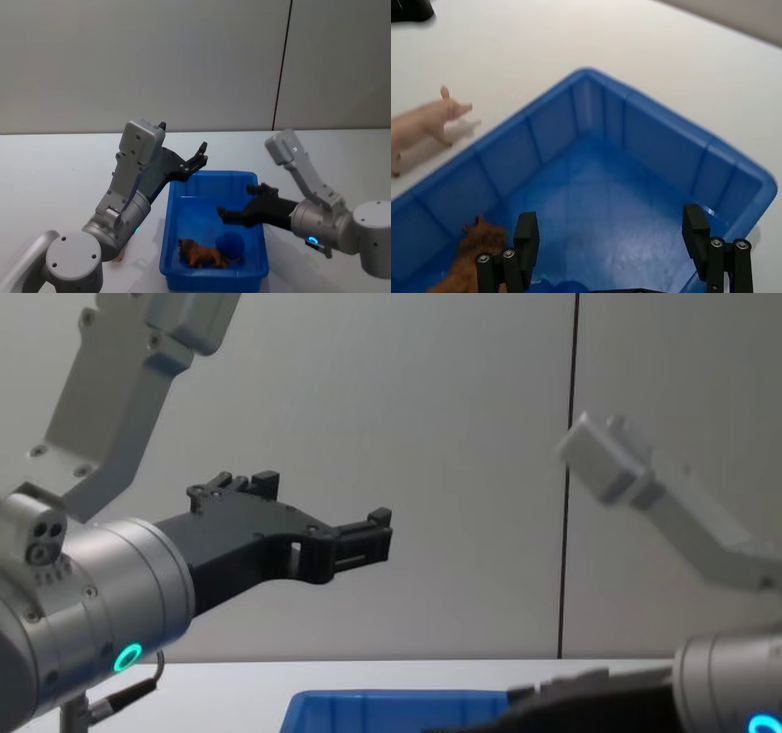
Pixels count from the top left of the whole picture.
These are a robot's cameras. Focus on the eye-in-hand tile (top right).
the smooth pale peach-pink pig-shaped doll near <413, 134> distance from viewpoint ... 0.321 metres.
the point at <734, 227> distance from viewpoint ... 0.210 metres.
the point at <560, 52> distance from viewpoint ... 0.434 metres.
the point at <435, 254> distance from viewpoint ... 0.279 metres.
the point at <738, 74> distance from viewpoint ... 0.385 metres.
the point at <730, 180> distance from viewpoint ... 0.245 metres.
